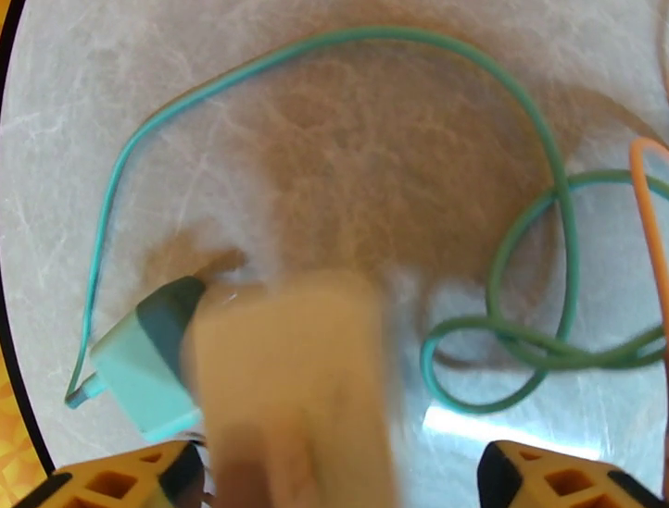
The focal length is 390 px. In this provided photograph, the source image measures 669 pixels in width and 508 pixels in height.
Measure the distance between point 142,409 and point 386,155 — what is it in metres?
0.108

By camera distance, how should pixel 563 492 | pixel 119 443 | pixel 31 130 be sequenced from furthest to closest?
pixel 119 443 > pixel 31 130 > pixel 563 492

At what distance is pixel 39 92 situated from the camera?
0.438 feet

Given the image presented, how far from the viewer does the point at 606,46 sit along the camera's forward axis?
7.3 centimetres

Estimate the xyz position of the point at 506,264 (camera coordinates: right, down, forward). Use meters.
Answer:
(0.046, 0.003, 0.098)

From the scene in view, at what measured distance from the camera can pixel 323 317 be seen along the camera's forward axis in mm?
83

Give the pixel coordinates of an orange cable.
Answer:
(662, 274)

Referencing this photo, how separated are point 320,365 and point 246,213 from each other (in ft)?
0.182

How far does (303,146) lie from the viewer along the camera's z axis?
0.106m

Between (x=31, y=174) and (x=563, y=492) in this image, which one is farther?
(x=31, y=174)

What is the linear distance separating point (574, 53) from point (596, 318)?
0.076 m

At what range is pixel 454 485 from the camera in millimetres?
121

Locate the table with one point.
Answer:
[378, 107]

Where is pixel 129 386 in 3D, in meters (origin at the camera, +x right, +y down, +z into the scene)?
(-0.066, 0.042, 0.107)

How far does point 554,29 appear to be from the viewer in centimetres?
7.7

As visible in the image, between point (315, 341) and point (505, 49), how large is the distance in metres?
0.087

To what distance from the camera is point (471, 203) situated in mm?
97

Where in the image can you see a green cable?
(551, 151)

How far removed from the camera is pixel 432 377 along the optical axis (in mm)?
111

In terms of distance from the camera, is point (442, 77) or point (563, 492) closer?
point (563, 492)

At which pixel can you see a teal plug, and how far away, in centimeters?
[142,366], 10.5 centimeters
